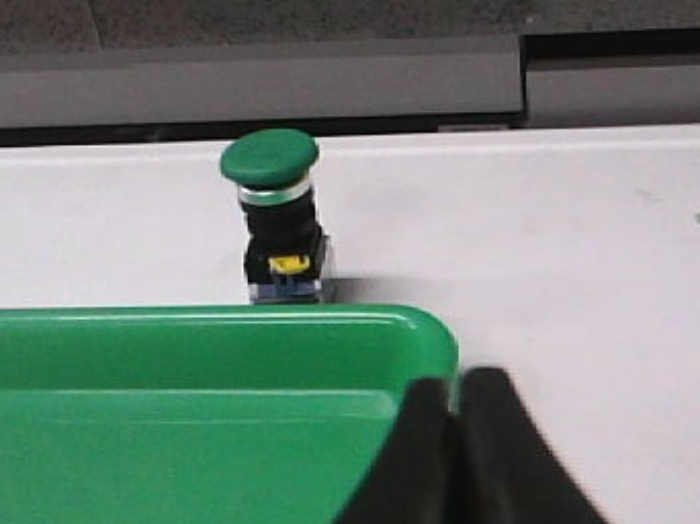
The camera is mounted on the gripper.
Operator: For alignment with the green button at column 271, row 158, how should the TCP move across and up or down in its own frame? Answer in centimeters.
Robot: Shift 7.3 centimeters to the left and 5.9 centimeters down.
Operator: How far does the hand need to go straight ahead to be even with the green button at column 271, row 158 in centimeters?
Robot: The green button at column 271, row 158: 26.6 centimeters.
